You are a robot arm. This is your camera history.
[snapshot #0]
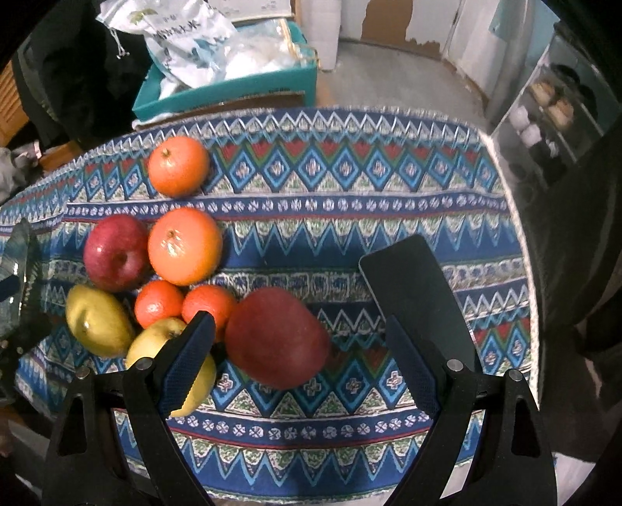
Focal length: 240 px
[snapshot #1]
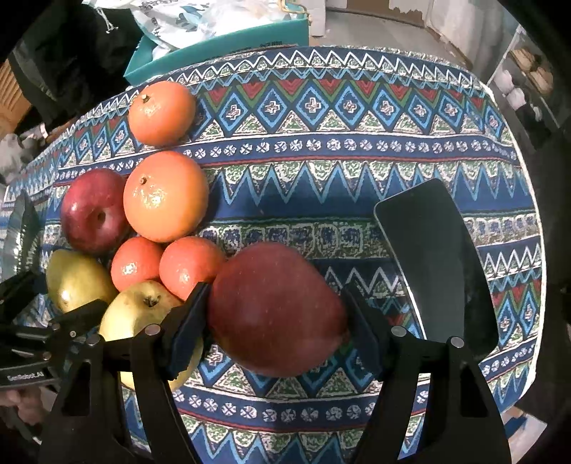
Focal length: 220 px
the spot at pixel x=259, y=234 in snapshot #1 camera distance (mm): 161
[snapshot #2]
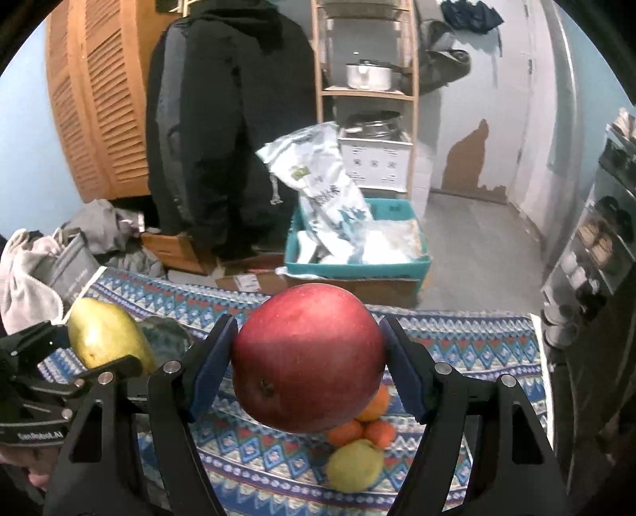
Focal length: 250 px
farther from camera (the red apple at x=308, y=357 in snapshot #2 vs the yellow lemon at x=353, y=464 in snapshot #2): yellow lemon
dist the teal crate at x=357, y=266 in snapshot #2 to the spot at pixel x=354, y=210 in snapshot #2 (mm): 196
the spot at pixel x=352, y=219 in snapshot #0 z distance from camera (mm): 225
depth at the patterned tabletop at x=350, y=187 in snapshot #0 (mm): 232
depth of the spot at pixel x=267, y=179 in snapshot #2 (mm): 629
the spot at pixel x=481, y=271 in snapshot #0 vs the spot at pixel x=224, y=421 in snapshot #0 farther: spot at pixel x=481, y=271 in snapshot #0
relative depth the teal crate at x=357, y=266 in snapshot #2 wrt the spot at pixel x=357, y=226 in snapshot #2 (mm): -82
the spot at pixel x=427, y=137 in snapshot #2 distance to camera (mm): 871
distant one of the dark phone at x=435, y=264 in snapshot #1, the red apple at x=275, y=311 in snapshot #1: dark phone
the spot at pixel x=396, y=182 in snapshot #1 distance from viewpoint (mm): 154
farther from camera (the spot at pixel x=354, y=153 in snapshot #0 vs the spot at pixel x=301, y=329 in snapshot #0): spot at pixel x=354, y=153 in snapshot #0
